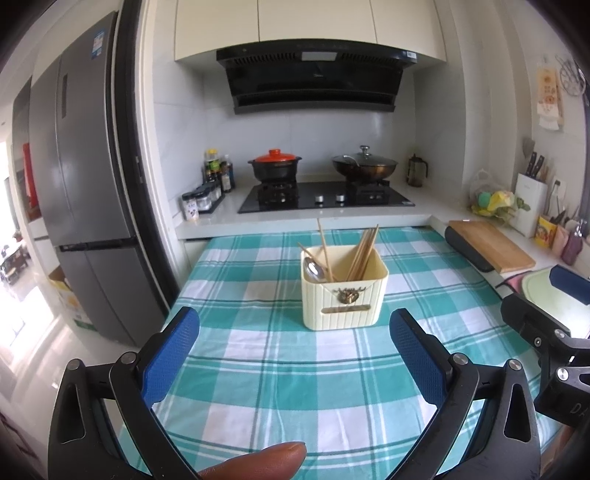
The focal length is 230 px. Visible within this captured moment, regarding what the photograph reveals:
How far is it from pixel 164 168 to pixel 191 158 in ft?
0.88

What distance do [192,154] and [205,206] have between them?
0.31 metres

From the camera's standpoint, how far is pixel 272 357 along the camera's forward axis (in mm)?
389

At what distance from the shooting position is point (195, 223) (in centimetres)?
84.5

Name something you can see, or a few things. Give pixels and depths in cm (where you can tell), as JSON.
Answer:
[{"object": "grey fridge", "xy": [84, 192]}, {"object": "cream ribbed utensil box", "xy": [344, 295], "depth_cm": 39.1}, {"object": "green-and-white checked cloth", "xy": [265, 373], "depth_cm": 35.8}, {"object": "red-lidded pot", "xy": [274, 166], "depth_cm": 94.5}, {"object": "lidded wok", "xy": [365, 166], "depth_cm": 88.5}, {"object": "metal spoon", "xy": [313, 269], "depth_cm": 47.6}]

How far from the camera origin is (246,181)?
4.306 feet

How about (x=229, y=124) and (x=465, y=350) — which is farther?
(x=229, y=124)

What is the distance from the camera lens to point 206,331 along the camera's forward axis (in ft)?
1.46

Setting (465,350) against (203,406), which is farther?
(465,350)

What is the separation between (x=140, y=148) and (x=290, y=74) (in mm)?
759

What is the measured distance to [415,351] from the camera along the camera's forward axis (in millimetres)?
80

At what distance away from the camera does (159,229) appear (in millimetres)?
746

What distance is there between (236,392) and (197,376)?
83 millimetres

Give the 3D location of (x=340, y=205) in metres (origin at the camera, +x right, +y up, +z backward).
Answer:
(0.194, 0.159, -0.912)

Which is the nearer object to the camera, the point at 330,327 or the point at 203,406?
the point at 203,406

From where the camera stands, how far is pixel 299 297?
536mm

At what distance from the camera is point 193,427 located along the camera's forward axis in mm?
251

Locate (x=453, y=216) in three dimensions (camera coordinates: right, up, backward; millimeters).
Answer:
(664, 117, -769)
